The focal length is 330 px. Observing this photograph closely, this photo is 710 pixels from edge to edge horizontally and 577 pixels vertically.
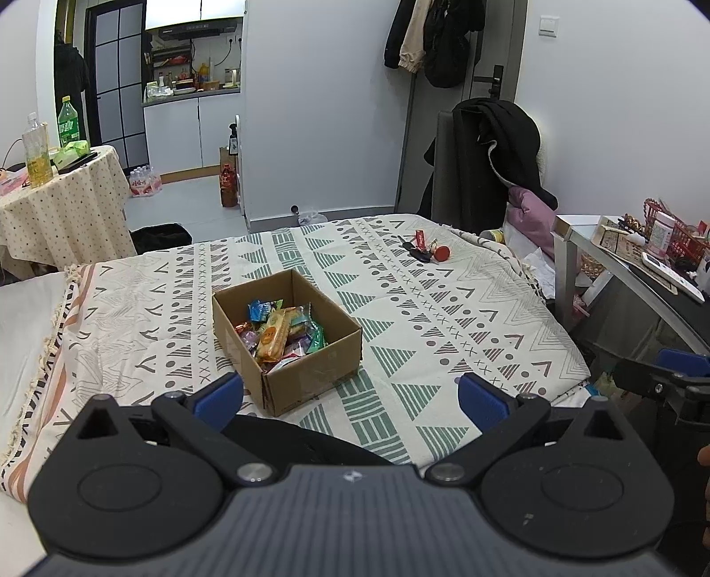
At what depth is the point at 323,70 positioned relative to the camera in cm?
143.1

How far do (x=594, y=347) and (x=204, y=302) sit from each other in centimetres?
119.4

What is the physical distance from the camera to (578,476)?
4.8cm

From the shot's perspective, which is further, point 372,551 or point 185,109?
point 185,109

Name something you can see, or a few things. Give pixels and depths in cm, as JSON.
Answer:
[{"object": "bedspread", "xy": [444, 320], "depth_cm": 63.2}]

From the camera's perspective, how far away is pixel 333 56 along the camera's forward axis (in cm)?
138.9

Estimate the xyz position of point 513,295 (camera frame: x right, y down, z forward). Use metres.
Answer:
(0.363, -0.001, 0.676)

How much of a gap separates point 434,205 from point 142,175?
2.38 metres

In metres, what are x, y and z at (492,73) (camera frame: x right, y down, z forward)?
(0.598, -0.941, 1.066)

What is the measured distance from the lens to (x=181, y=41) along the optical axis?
80.75 inches

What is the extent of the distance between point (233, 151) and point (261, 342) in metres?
1.76

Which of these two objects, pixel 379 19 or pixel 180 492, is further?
pixel 379 19

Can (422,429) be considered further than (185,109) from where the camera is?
No

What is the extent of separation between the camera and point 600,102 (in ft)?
2.21

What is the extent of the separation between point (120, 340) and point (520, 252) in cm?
98.2

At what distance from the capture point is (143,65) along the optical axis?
2054 mm

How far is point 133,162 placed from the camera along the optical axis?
8.585 ft

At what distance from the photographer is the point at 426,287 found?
718 millimetres
